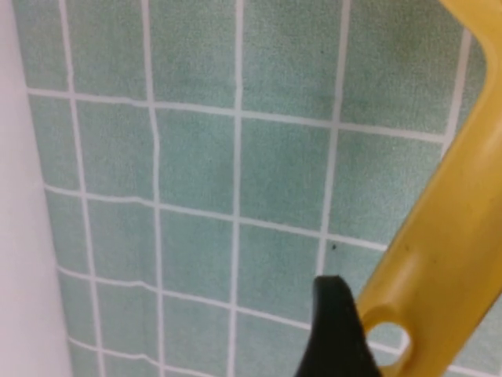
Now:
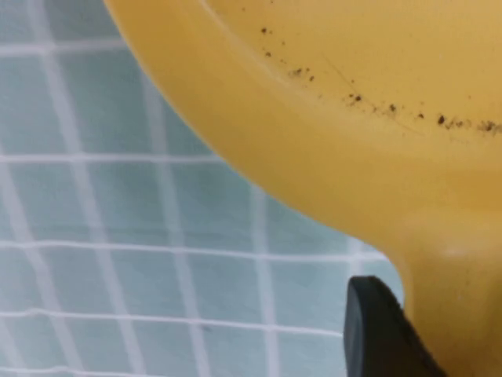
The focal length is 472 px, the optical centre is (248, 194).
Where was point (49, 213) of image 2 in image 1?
[185, 76]
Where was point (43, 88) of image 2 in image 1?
out of view
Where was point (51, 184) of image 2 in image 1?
[198, 41]
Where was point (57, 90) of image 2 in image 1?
out of view
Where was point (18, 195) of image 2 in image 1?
[157, 51]
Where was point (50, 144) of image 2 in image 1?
out of view
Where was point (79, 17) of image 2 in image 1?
out of view
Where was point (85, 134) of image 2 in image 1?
out of view
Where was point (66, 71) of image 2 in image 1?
out of view
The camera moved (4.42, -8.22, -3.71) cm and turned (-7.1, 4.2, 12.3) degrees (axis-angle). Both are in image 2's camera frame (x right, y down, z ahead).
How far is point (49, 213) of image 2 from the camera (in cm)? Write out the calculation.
Match in image 1: (185, 76)
Lens distortion: small
Corrected for the turn = (185, 76) rotated by (7.1, -4.2, -12.3) degrees = (115, 31)
Disparity in y = 31 - 213 = -182 px
Pixels from centre = 31 - 194 = -163 px
Depth = (focal length * move down - pixels from centre * move ahead) / disparity = (472 * (-8.22) - (-163) * (-3.71)) / (-182) = (-3879.84 - 604.73) / (-182) = -4484.57 / (-182) = 24.6 cm
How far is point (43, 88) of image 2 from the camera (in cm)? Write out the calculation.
Match in image 1: out of view, so can't triangulate
Depth ~ 21.5 cm
